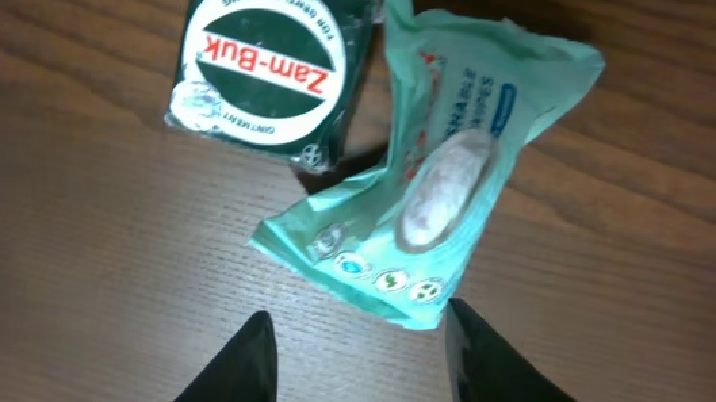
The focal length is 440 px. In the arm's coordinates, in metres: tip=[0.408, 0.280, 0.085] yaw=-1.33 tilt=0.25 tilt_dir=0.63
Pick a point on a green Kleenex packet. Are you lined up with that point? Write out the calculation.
Green Kleenex packet: pixel (379, 237)
Going straight down, the gripper lands at: (362, 256)
Offset right in the picture: about 0.006 m
Offset up in the picture: about 0.007 m
Picture right, in the arm's axes = (cos(yaw), sin(yaw)) = (cos(-1.33), sin(-1.33)) = (0.238, -0.971)
Picture up, in the arm's axes = (-sin(yaw), cos(yaw)) = (0.971, 0.238)
Move = offset right * picture right + offset up * picture up = 0.006 * (0.238, -0.971) + 0.007 * (0.971, 0.238) = (0.008, -0.004) m
Target = tip + move = (0.408, 0.280) + (0.008, -0.004) = (0.416, 0.276) m
Length of the move = sqrt(0.008^2 + (-0.004)^2) = 0.009 m
Lined up (within 0.02 m)? 0.009 < 0.02, so yes
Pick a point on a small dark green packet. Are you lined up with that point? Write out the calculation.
Small dark green packet: pixel (276, 34)
Going straight down, the gripper lands at: (362, 256)
Offset right in the picture: about -0.030 m
Offset up in the picture: about 0.072 m
Picture right, in the arm's axes = (cos(yaw), sin(yaw)) = (cos(-1.33), sin(-1.33)) = (0.238, -0.971)
Picture up, in the arm's axes = (-sin(yaw), cos(yaw)) = (0.971, 0.238)
Move = offset right * picture right + offset up * picture up = -0.030 * (0.238, -0.971) + 0.072 * (0.971, 0.238) = (0.063, 0.046) m
Target = tip + move = (0.408, 0.280) + (0.063, 0.046) = (0.471, 0.326) m
Length of the move = sqrt(0.063^2 + 0.046^2) = 0.078 m
Lined up (within 0.02 m)? 0.078 >= 0.02, so no
